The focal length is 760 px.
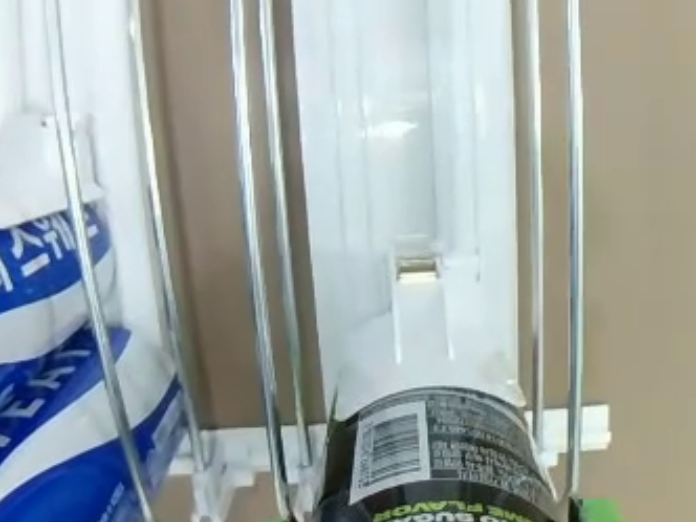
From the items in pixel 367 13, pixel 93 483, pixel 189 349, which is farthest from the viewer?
pixel 189 349

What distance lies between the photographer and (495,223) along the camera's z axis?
9.09 inches

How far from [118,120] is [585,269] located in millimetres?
156

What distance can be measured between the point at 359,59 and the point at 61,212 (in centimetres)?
9.8

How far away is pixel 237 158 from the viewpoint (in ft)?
0.767

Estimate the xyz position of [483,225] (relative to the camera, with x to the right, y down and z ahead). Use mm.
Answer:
(41, -11, 231)

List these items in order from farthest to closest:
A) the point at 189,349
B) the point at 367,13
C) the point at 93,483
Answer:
the point at 189,349 > the point at 367,13 > the point at 93,483

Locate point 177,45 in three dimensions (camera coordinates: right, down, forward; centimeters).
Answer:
(-5.3, -6.7, 22.6)

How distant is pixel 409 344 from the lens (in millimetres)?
178

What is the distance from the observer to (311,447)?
25.4 centimetres

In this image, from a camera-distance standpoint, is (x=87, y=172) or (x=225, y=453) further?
(x=225, y=453)

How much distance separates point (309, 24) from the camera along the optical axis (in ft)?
0.725

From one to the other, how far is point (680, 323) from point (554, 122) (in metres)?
0.082

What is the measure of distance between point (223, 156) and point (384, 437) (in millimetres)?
123

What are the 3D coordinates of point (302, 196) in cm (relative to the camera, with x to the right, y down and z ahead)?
(-1.4, -2.0, 23.5)

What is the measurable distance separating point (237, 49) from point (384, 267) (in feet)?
0.265

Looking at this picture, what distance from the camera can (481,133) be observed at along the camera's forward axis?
0.225 metres

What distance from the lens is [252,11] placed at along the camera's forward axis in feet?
0.732

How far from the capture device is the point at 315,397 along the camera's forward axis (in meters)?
0.251

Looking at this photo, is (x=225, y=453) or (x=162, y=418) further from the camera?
(x=225, y=453)

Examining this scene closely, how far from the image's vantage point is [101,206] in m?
0.232

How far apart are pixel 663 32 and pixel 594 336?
10.3 cm
